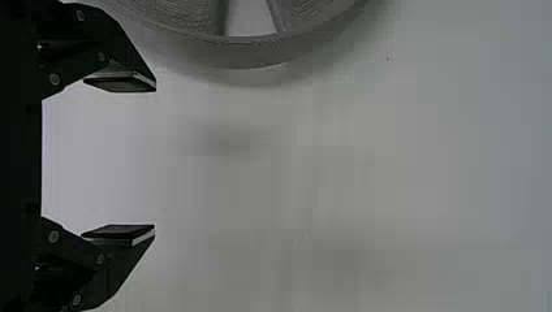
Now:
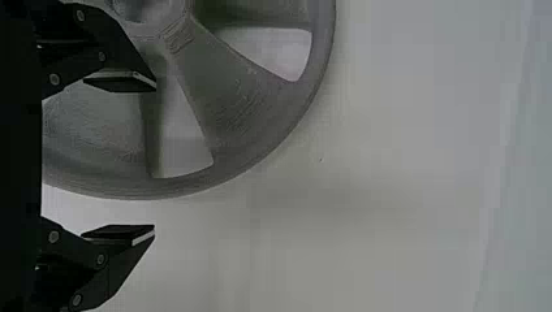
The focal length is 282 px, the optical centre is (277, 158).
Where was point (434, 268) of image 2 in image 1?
[516, 191]
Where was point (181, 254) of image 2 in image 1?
[244, 149]
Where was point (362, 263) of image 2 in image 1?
[437, 177]
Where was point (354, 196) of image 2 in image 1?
[424, 101]
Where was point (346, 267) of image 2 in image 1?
[420, 180]
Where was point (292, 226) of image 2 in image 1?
[361, 128]
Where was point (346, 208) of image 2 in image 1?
[417, 113]
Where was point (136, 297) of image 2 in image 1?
[193, 195]
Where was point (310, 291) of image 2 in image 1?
[382, 206]
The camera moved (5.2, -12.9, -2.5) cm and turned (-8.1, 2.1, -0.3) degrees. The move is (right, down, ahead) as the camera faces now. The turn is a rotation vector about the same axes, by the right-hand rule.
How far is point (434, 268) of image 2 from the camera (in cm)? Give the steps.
In image 1: (516, 191)
Lens distortion: small
Without the rotation = (516, 191) rotated by (8.1, -2.1, 0.3) degrees = (497, 152)
Shift in y = 152 - 268 = -116 px
Pixels from centre = 152 - 158 = -6 px
Depth = (focal length * move down - pixels from centre * move ahead) / shift = (282 * (-12.9) - (-6) * (-2.5)) / (-116) = (-3637.8 - 15) / (-116) = -3652.8 / (-116) = 31.5 cm
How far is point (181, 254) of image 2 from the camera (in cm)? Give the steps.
In image 1: (244, 149)
Lens distortion: small
Without the rotation = (244, 149) rotated by (8.1, -2.1, 0.3) degrees = (233, 108)
Shift in y = 108 - 254 = -146 px
Pixels from centre = 108 - 158 = -50 px
Depth = (focal length * move down - pixels from centre * move ahead) / shift = (282 * (-12.9) - (-50) * (-2.5)) / (-146) = (-3637.8 - 125) / (-146) = -3762.8 / (-146) = 25.8 cm
